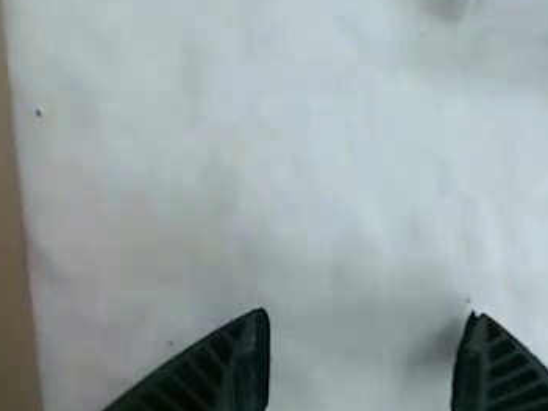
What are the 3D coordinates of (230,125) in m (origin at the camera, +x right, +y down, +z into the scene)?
(-0.007, -0.013, 0.119)

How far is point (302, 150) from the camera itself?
0.119 metres

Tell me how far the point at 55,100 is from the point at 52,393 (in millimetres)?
50

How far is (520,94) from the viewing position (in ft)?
0.381

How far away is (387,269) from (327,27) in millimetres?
41

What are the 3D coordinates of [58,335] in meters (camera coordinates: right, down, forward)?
(-0.037, 0.023, 0.124)

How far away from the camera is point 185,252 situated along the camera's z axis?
12.2cm

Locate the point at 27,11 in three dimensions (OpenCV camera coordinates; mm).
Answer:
(-39, -31, 119)

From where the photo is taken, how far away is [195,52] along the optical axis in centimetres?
11.8

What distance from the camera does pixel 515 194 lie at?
0.387 feet

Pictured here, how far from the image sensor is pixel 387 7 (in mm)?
116

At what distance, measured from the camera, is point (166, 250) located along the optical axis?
12.2cm

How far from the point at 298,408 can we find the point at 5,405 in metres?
0.048

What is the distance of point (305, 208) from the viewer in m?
0.120

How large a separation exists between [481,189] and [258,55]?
43mm

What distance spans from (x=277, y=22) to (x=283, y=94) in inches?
0.44

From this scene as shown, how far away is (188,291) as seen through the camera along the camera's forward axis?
122mm

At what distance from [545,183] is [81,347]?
85 mm
